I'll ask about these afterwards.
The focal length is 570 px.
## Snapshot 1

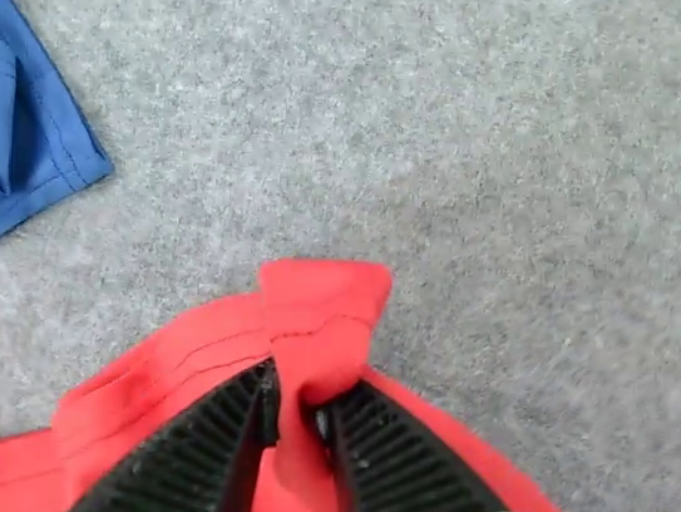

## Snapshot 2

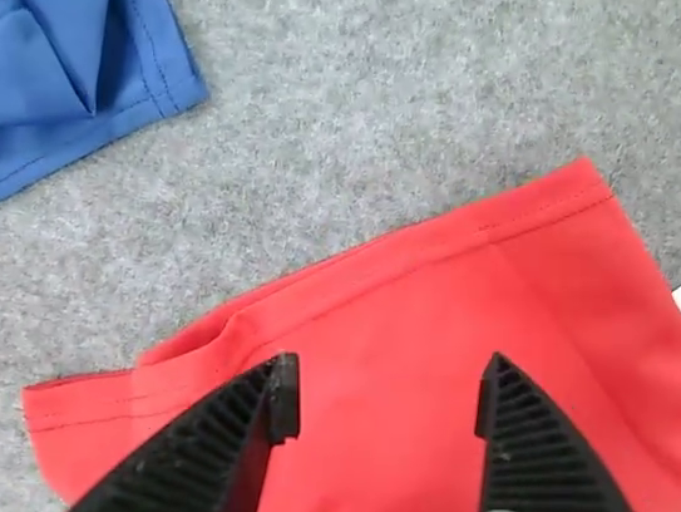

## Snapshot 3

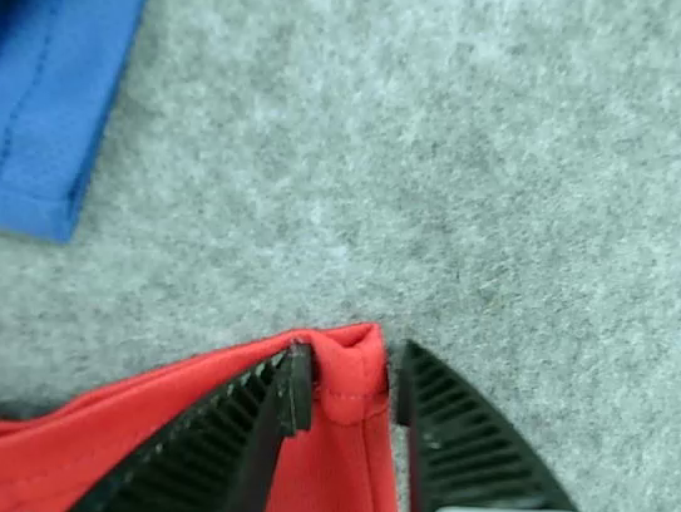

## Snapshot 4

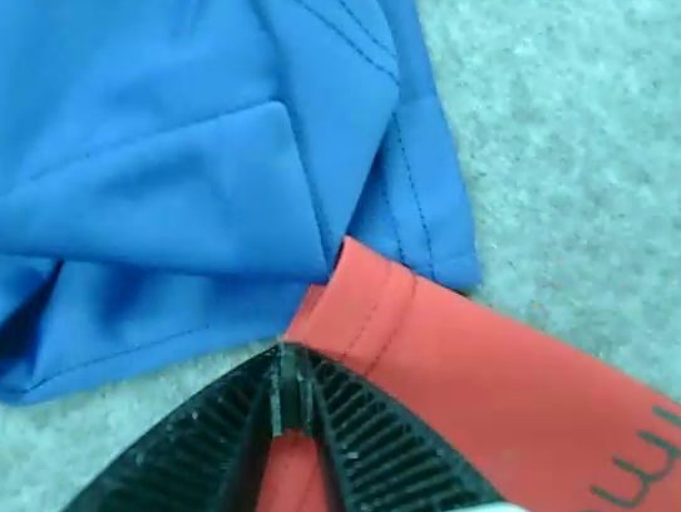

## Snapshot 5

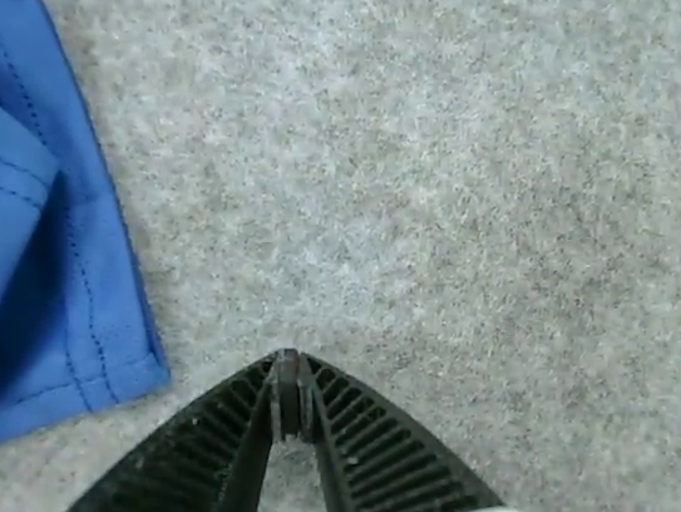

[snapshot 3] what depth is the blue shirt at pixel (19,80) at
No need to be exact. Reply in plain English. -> Roughly 87mm.
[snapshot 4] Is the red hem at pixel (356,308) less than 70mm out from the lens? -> No.
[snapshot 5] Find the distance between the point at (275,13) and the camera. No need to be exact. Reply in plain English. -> 152mm, roughly.
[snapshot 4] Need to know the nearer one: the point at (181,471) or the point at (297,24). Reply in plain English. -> That's the point at (181,471).
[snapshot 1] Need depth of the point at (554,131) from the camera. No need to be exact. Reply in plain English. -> I'd estimate 264mm.
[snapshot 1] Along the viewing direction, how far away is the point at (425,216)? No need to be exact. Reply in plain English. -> 260mm or so.
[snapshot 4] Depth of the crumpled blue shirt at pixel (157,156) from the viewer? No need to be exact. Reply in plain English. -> Estimated at 103mm.
